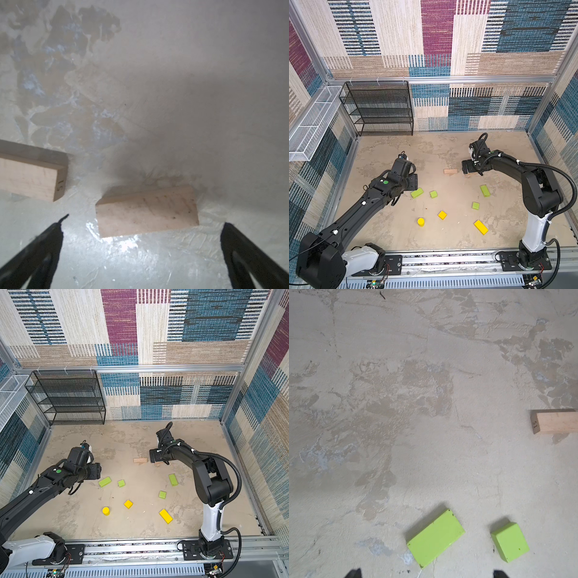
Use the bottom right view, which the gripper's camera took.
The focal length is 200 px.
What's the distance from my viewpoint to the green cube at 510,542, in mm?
229 mm
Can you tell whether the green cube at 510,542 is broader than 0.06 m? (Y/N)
N
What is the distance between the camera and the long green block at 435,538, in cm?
22.3 cm
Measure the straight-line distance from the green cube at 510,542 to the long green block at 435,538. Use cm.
8.6 cm
